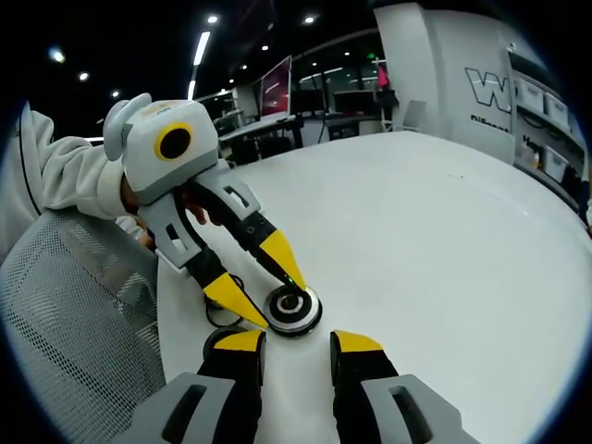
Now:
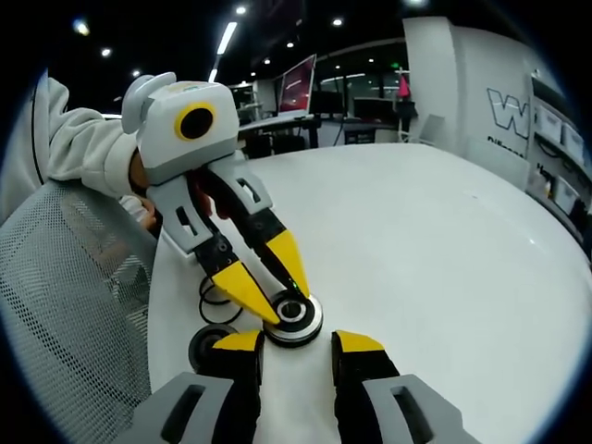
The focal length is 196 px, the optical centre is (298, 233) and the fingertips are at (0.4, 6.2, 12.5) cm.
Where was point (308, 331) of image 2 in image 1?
[307, 320]
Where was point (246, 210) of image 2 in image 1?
[236, 216]
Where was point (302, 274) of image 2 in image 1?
[296, 270]
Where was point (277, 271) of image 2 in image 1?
[273, 269]
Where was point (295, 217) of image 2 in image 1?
[286, 217]
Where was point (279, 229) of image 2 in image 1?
[270, 231]
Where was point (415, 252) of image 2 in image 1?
[407, 238]
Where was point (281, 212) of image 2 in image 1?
[270, 214]
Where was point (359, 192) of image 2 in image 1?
[347, 186]
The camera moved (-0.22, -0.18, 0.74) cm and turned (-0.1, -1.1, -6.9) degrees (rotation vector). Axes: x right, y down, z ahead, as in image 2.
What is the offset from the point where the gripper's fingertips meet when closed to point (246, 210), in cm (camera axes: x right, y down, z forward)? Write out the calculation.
Same point in image 1: (236, 216)
Lens distortion: small
With the camera's turn undone = (236, 216) rotated by (0.1, 1.1, 6.9) degrees = (243, 209)
Shift in x = 243 − 246 = -3 px, too small to triangulate
Depth by eye ≈ 13.2 cm
Right of the camera = (x − centre x) × depth / focal length = (246 − 298) × 13.2 / 196 = -3.5 cm
Down from the camera = (y − centre y) × depth / focal length = (210 − 233) × 13.2 / 196 = -1.5 cm
From the fingertips = (right, down, depth) − fingertips = (-3.5, -1.5, 13.2) − (0.4, 6.2, 12.5) = (-3.9, -7.7, 0.7) cm
Would closing now pinch that exact spot? no
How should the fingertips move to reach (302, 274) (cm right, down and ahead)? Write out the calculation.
Same point in image 1: (296, 270)
Lens distortion: small
With the camera's turn undone = (296, 270) rotated by (0.1, 1.1, 6.9) degrees = (295, 269)
Shift in x = 295 − 302 = -7 px, too small to triangulate
Depth by eye ≈ 13.1 cm
Right of the camera = (x − centre x) × depth / focal length = (302 − 298) × 13.1 / 196 = 0.3 cm
Down from the camera = (y − centre y) × depth / focal length = (274 − 233) × 13.1 / 196 = 2.7 cm
From the fingertips = (right, down, depth) − fingertips = (0.3, 2.7, 13.1) − (0.4, 6.2, 12.5) = (-0.1, -3.5, 0.6) cm
Would closing now pinch that exact spot? no
